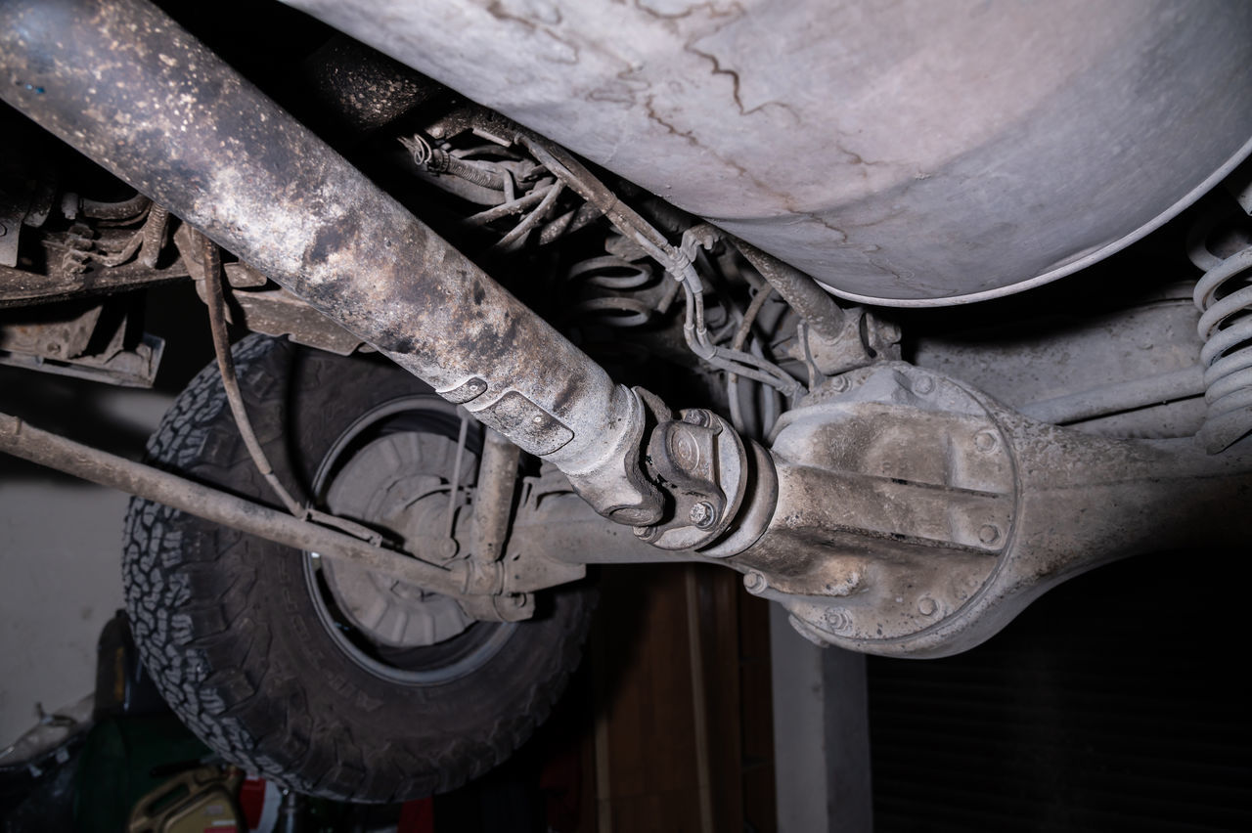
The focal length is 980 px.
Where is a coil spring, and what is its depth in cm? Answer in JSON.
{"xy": [616, 284], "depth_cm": 140.9}
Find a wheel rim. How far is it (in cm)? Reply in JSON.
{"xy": [351, 603], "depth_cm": 151.7}
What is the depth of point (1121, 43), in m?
0.71
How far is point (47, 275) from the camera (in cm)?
100.6
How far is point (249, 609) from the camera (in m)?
1.34
